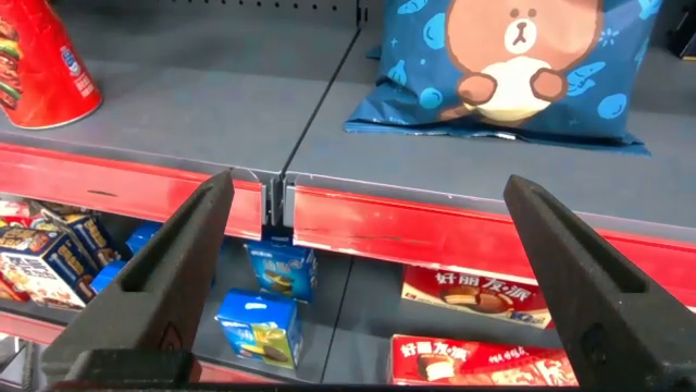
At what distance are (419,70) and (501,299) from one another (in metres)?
0.444

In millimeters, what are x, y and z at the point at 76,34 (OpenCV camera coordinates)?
(-317, -191, 419)

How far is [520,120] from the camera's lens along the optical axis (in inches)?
10.40

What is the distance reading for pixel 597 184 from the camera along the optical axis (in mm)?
233

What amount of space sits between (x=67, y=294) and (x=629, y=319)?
2.371 ft

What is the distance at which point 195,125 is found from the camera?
0.934 ft

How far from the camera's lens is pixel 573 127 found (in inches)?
10.27

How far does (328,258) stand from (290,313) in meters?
0.185

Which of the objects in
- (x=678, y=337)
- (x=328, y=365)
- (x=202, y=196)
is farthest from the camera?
(x=328, y=365)

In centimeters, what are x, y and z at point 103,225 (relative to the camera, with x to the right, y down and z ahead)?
(-46.7, 5.8, 68.8)

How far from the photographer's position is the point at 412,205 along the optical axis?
0.754 feet

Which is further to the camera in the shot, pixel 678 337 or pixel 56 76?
pixel 56 76

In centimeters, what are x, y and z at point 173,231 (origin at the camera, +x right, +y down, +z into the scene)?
(-4.4, 0.9, 9.2)

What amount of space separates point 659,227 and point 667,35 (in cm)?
32.1

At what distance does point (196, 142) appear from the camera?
0.269m

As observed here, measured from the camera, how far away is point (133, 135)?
0.276 meters

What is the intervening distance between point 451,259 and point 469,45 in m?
0.144

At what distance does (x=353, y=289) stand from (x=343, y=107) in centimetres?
40.5

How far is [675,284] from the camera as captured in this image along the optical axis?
21.3 centimetres

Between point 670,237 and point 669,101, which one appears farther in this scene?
point 669,101

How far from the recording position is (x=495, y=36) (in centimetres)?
23.5

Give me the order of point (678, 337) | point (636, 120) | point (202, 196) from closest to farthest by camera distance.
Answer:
1. point (678, 337)
2. point (202, 196)
3. point (636, 120)

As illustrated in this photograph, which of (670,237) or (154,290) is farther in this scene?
(670,237)
